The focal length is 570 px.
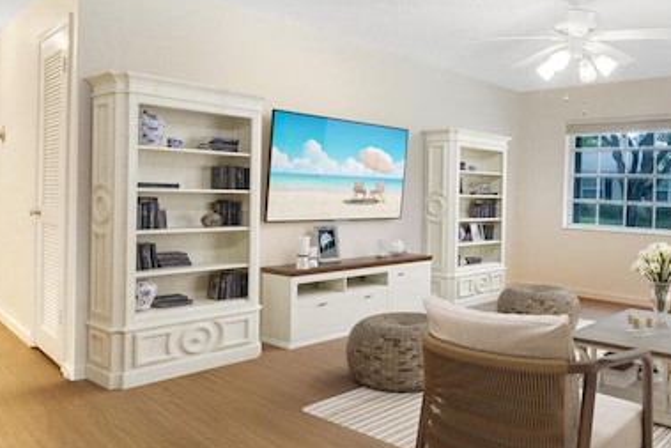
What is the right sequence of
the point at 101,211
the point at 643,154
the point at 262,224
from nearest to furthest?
the point at 101,211 → the point at 262,224 → the point at 643,154

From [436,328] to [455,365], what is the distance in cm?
17

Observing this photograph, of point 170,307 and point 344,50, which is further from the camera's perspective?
point 344,50

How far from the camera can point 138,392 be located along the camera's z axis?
3797 millimetres

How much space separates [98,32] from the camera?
397 centimetres

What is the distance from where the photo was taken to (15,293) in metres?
5.32

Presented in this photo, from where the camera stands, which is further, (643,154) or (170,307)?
(643,154)

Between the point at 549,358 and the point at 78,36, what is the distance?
3.58m

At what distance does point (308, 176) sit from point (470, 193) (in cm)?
236

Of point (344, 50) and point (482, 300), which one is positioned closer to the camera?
point (344, 50)

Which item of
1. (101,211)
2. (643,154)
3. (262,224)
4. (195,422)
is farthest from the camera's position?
(643,154)

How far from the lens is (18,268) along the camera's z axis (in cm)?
519

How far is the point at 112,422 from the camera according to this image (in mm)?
3334

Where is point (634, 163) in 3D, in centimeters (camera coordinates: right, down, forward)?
(372, -74, 658)

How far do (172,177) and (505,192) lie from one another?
13.4 ft

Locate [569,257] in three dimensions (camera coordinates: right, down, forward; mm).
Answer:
(3025, 436, 7005)

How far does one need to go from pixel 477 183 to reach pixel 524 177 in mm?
1042

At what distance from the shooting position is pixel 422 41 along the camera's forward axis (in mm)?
5357

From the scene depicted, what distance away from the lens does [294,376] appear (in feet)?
13.2

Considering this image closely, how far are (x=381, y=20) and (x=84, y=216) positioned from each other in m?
2.74

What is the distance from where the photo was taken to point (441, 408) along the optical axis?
6.97 feet

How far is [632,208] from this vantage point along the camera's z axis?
660cm

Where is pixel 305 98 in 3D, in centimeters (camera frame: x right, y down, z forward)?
(-25, -113, 511)
